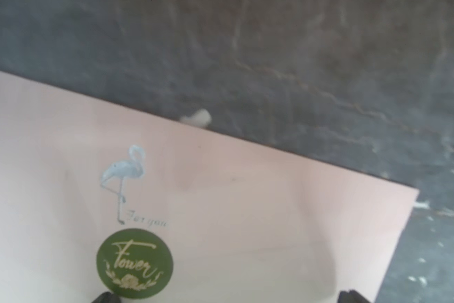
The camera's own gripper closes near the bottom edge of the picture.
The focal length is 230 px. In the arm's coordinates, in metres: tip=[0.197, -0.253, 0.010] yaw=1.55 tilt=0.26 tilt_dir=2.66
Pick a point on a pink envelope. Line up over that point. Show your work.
Pink envelope: at (222, 211)
Going straight down, the gripper lands at: (226, 289)
Offset right in the image: about -0.002 m
Offset up in the image: about 0.034 m
Image right, in the arm's axes = (cos(yaw), sin(yaw)) = (cos(1.55), sin(1.55)) = (0.021, 1.000)
Image up, in the arm's axes = (-sin(yaw), cos(yaw)) = (-1.000, 0.021)
Move = offset right * image right + offset up * image up = -0.002 * (0.021, 1.000) + 0.034 * (-1.000, 0.021) = (-0.034, -0.001) m
Goal = tip + move = (0.197, -0.253) + (-0.034, -0.001) = (0.163, -0.254) m
Distance to move = sqrt((-0.034)^2 + (-0.001)^2) = 0.034 m
Already lined up (within 0.02 m)? 0.034 >= 0.02, so no
